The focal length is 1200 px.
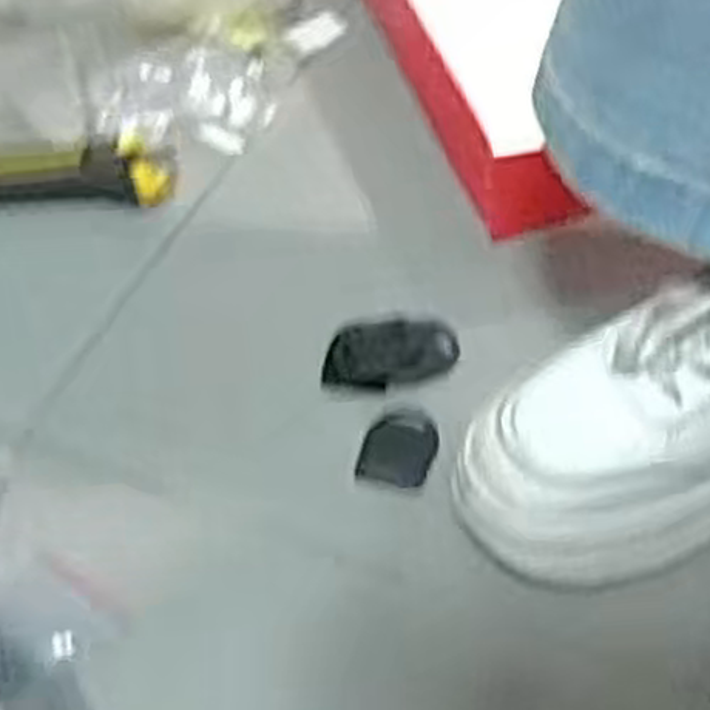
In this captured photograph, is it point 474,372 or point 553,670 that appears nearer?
point 553,670

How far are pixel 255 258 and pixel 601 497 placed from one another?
0.741 feet

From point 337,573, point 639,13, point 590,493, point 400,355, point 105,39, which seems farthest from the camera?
point 105,39

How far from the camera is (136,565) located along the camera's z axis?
1.664ft

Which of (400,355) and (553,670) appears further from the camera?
(400,355)

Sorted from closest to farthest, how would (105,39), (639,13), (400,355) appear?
(639,13) < (400,355) < (105,39)

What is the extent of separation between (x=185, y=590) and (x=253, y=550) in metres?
0.031

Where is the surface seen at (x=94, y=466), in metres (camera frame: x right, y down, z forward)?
(-0.111, 0.048, 0.539)

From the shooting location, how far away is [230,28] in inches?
27.17

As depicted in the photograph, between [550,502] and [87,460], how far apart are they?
0.209m

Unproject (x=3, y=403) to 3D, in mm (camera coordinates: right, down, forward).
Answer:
(-154, 21, 559)

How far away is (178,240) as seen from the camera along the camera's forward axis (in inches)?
23.83

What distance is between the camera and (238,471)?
0.533 meters

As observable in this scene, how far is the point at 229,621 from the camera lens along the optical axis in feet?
1.616

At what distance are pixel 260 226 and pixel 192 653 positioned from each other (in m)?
0.218

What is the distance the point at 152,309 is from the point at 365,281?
0.330ft

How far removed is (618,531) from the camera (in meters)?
0.461

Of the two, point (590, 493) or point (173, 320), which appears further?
point (173, 320)

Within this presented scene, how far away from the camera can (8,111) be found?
0.663 meters

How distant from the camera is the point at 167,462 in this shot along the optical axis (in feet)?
1.766

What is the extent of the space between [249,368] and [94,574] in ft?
0.374

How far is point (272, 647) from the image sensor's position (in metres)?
0.486

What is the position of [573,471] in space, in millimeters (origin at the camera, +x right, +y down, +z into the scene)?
(81, 44, 445)
